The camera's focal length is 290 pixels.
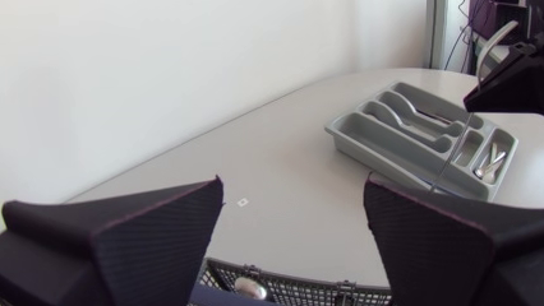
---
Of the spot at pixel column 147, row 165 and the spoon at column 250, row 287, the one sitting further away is the spot at pixel column 147, row 165.
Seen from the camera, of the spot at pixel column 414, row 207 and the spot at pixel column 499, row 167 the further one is the spot at pixel column 499, row 167.
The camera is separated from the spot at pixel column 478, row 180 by 41.5 cm.
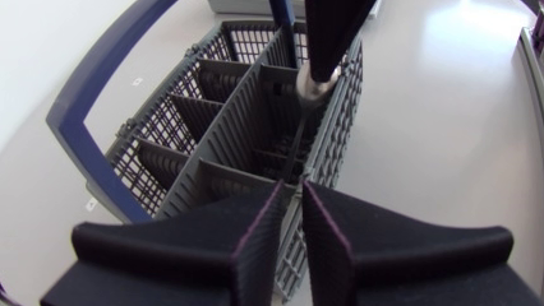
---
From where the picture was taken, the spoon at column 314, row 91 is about 19.8 cm away.
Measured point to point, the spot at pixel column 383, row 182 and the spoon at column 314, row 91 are 13.3 cm apart.
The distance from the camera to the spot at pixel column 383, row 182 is 27.3 cm.
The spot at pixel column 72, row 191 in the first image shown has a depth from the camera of 59.4 cm.
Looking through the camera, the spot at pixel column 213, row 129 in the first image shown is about 74.0 cm away.
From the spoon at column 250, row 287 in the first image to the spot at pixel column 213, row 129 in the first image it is 51.2 cm.
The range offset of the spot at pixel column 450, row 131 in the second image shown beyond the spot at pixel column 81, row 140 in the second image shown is 19.3 cm.
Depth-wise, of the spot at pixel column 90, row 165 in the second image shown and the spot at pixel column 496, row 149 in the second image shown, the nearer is the spot at pixel column 90, row 165 in the second image shown.
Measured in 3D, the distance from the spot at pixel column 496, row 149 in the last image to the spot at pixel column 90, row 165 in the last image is 36.4 cm.
